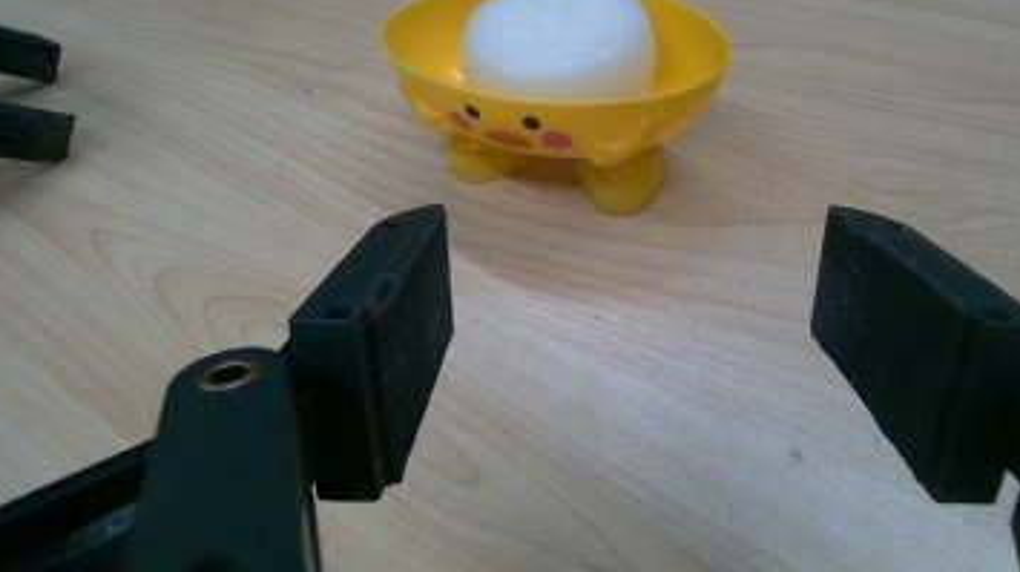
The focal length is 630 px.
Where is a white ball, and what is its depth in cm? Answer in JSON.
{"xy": [558, 41], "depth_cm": 19.6}
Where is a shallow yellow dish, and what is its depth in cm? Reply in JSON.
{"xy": [504, 130], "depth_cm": 20.3}
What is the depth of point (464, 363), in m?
0.197
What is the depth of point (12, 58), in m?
0.318
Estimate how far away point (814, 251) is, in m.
0.212
